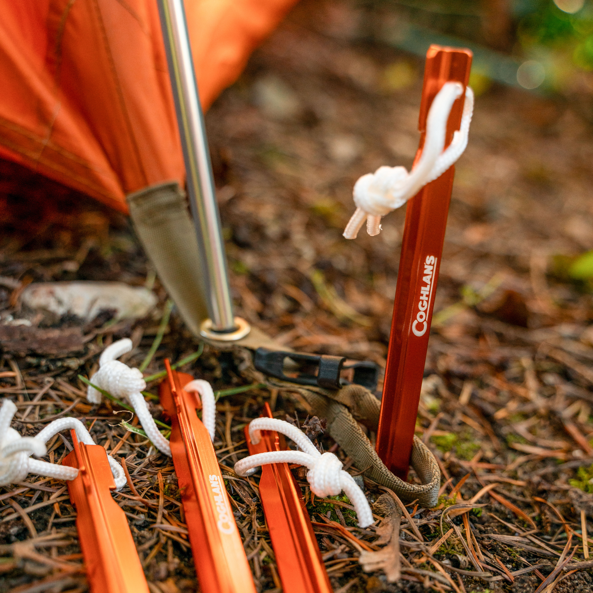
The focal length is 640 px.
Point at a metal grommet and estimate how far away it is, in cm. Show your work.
Location: (226, 334)
Edge pixels: (200, 331), (250, 330)
Apparent span = √((250 − 200)² + (331 − 330)²) = 50 px
Real span ≈ 2.1 cm
Depth = focal length × real span ÷ apparent span = 640 × 2.1 ÷ 50 = 26.9 cm
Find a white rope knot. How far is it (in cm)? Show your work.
Location: (424, 170)
Edge pixels: (347, 238), (473, 94)
Apparent span = √((473 − 347)² + (238 − 94)²) = 191 px
Real span ≈ 5.6 cm
Depth = focal length × real span ÷ apparent span = 640 × 5.6 ÷ 191 = 18.8 cm
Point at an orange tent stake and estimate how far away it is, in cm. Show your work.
Location: (418, 276)
Edge pixels: (391, 469), (450, 48)
Apparent span = √((450 − 391)² + (469 − 48)²) = 425 px
Real span ≈ 13.8 cm
Depth = focal length × real span ÷ apparent span = 640 × 13.8 ÷ 425 = 20.8 cm
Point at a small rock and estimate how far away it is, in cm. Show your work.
Location: (89, 299)
Edge pixels: (22, 296), (156, 302)
Apparent span = √((156 − 22)² + (302 − 296)²) = 134 px
Real span ≈ 5.7 cm
Depth = focal length × real span ÷ apparent span = 640 × 5.7 ÷ 134 = 27.2 cm
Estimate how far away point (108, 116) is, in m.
0.263
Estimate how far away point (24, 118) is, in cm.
24.7
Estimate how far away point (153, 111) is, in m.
0.269
